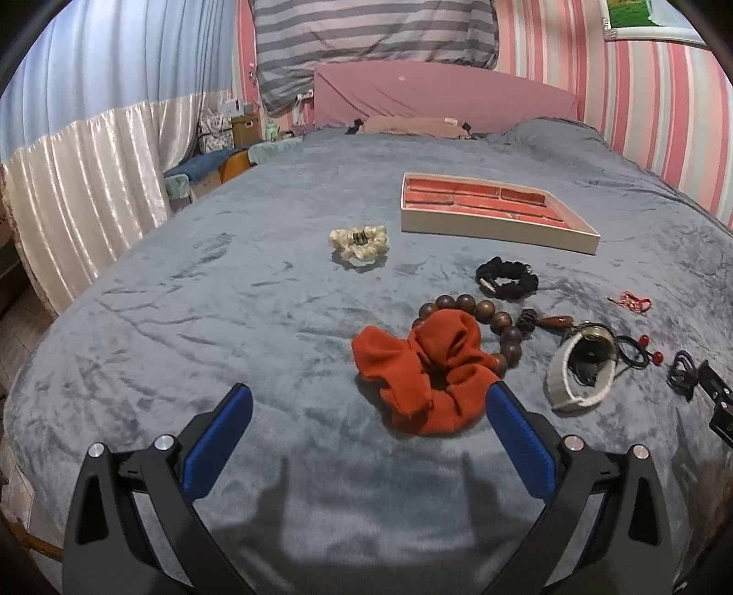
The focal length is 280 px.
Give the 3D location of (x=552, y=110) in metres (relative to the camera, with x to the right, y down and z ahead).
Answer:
(1.342, -1.382, 1.368)

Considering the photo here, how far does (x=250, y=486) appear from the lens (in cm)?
13.3

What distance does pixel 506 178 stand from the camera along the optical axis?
680mm

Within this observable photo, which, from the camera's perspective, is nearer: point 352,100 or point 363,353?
point 363,353

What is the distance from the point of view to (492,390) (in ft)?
0.341

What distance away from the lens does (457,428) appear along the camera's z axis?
15.4 centimetres

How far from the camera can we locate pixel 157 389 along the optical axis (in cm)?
17.9

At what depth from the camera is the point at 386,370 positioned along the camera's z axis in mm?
156

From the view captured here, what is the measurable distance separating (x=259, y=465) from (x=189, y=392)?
0.285ft

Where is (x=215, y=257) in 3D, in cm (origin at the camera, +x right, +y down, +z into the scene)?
(-21.0, -6.0, 34.8)

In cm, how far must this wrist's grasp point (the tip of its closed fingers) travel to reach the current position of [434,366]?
6.6

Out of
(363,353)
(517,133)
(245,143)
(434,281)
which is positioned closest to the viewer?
(363,353)

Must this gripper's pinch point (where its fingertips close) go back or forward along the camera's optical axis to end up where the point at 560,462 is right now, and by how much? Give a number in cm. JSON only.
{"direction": "back", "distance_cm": 7.4}

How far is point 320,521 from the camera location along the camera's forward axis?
0.120 meters

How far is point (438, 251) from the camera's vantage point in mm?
342

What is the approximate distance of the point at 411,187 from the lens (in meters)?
0.556

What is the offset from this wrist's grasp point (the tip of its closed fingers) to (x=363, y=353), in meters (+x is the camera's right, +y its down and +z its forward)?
(-0.003, -0.003, 0.040)

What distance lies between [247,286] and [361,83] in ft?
6.389

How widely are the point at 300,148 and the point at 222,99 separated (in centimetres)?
148.8

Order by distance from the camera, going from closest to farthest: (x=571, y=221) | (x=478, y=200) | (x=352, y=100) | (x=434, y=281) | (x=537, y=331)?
(x=537, y=331) < (x=434, y=281) < (x=571, y=221) < (x=478, y=200) < (x=352, y=100)

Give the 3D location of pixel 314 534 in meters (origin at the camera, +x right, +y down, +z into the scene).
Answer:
(-0.029, 0.128, 0.113)

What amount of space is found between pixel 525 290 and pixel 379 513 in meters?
0.246

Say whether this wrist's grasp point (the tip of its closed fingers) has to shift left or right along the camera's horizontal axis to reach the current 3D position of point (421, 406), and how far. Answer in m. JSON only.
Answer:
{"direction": "right", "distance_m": 0.029}

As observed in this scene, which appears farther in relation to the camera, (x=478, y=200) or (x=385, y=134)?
(x=385, y=134)

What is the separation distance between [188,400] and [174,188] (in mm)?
1673

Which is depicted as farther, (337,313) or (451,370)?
(337,313)

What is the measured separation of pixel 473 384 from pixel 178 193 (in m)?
1.787
